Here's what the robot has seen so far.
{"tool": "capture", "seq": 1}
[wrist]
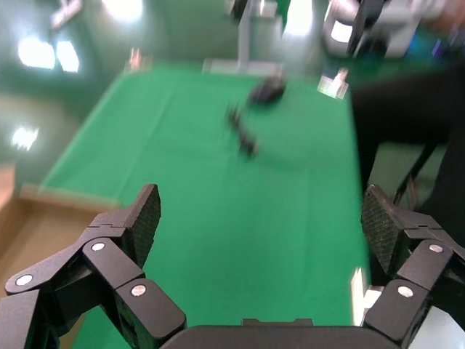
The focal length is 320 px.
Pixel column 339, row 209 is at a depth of 21.3 inches.
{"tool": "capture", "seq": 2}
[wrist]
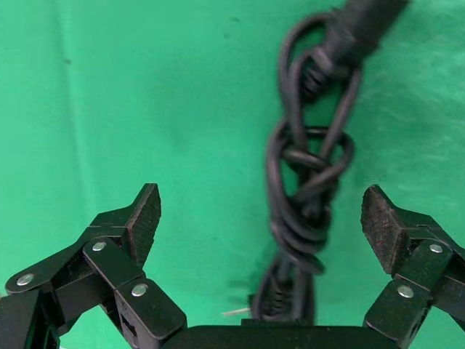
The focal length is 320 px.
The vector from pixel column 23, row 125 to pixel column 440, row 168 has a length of 9.8 inches.
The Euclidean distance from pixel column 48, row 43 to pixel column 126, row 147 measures 2.8 inches.
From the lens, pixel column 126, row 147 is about 7.7 inches away.
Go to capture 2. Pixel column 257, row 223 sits 7.7 inches from the camera.
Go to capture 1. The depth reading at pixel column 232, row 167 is 22.9 inches.
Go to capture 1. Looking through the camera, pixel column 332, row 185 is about 22.4 inches away.
